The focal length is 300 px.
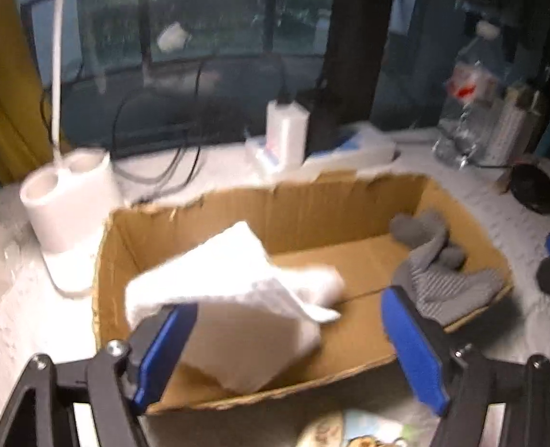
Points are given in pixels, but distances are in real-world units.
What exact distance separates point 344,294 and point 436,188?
12.2cm

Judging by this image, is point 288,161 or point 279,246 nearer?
point 279,246

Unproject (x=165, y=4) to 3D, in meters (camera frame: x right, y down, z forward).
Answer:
(-0.153, -0.294, 0.297)

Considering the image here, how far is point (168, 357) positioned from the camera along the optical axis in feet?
0.278

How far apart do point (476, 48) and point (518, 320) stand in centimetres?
33.7

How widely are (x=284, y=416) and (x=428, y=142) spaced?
445mm

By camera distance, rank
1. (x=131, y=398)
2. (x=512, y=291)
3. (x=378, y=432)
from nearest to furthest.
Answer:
(x=131, y=398)
(x=378, y=432)
(x=512, y=291)

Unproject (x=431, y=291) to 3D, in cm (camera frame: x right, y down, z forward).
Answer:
(11.1, 5.0, 18.4)

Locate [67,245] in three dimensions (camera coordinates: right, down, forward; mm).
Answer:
(-183, 20, 211)

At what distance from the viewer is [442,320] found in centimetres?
15.6

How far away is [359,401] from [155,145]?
1.281 ft

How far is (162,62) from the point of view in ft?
1.150

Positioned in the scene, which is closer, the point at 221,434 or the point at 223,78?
the point at 221,434

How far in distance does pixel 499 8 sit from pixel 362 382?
163.6 cm

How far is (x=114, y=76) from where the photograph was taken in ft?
1.085

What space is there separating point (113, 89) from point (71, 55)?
3.39 inches

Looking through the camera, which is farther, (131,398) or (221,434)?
(221,434)

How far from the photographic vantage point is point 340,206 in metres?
0.229

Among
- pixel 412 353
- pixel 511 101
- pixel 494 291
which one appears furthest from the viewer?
pixel 511 101

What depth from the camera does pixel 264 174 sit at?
0.310 metres

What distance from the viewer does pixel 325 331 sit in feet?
0.661

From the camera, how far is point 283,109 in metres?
0.280

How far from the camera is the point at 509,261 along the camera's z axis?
0.252 metres
